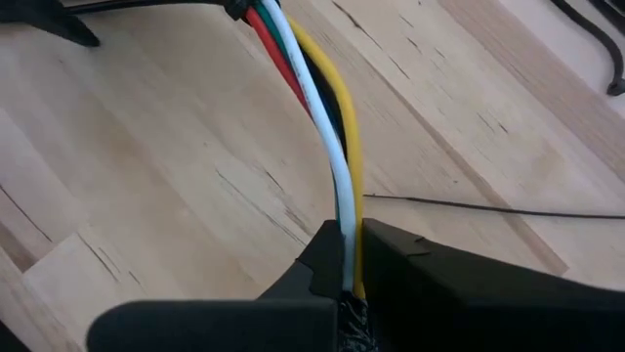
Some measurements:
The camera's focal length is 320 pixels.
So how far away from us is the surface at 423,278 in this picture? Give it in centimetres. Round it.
Maybe 6 centimetres.
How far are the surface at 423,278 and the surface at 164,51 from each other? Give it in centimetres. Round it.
I'd say 19 centimetres.
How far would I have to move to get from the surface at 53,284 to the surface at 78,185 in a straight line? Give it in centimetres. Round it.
approx 5 centimetres
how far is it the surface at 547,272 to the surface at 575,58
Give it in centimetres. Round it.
Looks like 13 centimetres.
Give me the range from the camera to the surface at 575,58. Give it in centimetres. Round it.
Estimated at 19 centimetres.
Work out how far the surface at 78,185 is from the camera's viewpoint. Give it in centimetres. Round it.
I'd say 17 centimetres.
